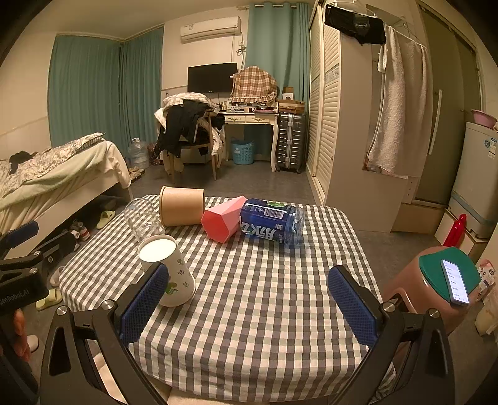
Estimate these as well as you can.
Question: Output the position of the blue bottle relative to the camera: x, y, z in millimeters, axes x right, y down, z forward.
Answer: [33, 18, 321]

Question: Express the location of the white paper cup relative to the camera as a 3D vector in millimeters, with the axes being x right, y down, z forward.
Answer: [-112, 48, 216]

